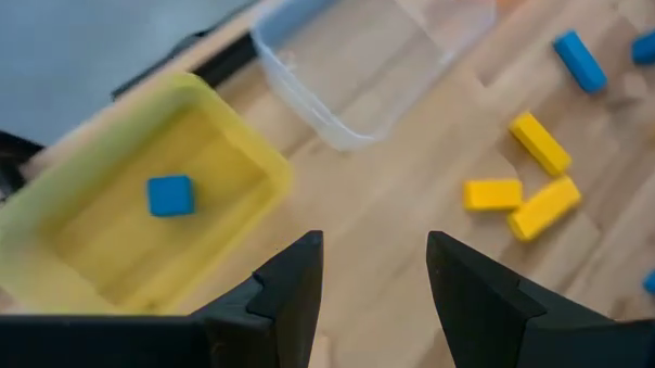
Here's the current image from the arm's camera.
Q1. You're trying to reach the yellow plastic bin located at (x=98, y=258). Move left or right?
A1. Left

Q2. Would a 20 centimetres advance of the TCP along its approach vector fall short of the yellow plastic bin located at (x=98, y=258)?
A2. No

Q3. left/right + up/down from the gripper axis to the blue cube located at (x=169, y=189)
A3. Left by 15.4 centimetres / down by 4.1 centimetres

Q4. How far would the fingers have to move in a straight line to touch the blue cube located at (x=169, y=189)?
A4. 23.0 centimetres

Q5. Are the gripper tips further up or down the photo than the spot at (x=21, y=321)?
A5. Up

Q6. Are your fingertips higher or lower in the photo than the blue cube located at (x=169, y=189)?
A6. Lower

